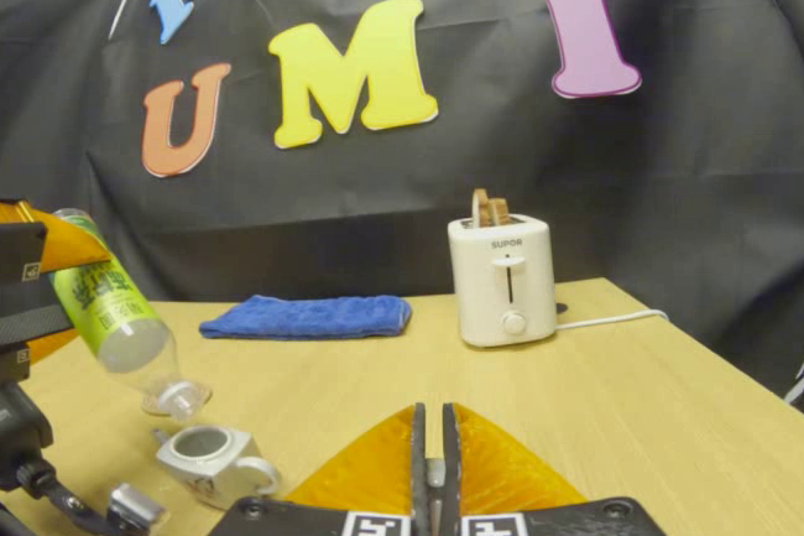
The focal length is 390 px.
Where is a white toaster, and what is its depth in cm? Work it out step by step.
Pixel: (500, 253)
Opposite edges: (454, 285), (553, 274)
Apparent span = sqrt((553 - 454)^2 + (285 - 274)^2) = 100 px
Actual span ≈ 12.0 cm
Distance from the camera = focal length * actual span / apparent span = 390 * 12.0 / 100 = 46.8 cm
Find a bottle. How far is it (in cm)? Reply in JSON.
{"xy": [125, 333], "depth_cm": 17.7}
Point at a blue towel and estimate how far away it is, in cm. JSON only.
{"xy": [264, 318], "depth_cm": 59.8}
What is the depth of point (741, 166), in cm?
54.1
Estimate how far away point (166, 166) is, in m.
0.813
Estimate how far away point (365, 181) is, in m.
0.721
